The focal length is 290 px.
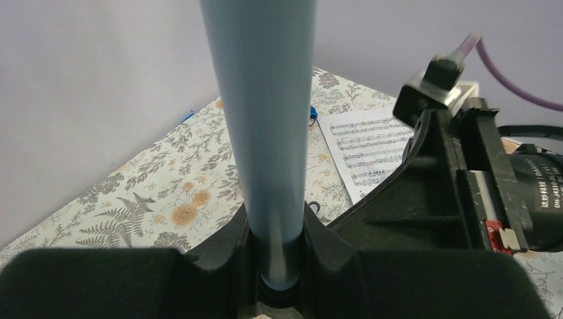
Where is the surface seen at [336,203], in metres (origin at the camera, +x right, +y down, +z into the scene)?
(0.090, 0.069, 0.482)

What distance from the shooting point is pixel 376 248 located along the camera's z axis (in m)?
0.154

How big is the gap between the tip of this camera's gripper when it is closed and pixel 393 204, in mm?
68

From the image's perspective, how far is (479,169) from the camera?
0.522ft

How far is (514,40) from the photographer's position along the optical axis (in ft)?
1.726

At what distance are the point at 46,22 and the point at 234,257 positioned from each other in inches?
18.08

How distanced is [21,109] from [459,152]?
1.669 ft

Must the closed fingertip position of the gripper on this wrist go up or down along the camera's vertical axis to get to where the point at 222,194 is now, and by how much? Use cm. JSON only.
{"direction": "down", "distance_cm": 3.7}

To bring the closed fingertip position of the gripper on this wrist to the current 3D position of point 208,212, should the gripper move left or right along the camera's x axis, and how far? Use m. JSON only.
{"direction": "left", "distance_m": 0.121}

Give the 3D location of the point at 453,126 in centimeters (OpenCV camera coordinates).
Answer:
(10.6, -2.2, 17.5)

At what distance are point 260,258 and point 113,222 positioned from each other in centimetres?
45.9

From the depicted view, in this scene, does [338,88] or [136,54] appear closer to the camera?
[136,54]

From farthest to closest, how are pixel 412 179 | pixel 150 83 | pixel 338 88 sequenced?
pixel 338 88 > pixel 150 83 > pixel 412 179

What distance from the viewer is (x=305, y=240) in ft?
0.293

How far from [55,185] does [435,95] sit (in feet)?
1.827

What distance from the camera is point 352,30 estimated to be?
693mm

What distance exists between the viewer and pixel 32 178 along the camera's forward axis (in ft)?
1.414

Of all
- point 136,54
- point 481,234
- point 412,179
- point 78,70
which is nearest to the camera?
point 481,234

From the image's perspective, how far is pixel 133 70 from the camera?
0.484 metres

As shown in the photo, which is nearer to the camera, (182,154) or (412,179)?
(412,179)

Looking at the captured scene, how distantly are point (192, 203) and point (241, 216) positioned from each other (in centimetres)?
40.5

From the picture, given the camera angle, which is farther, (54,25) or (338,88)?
(338,88)

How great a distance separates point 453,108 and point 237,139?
19.7 centimetres

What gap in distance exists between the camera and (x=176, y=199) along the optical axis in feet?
1.619

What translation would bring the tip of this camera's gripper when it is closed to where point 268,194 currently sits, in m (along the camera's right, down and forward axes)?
(-0.002, -0.010, -0.075)

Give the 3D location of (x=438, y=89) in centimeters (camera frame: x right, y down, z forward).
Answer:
(11.6, -5.4, 21.1)

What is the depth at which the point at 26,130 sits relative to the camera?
1.305ft
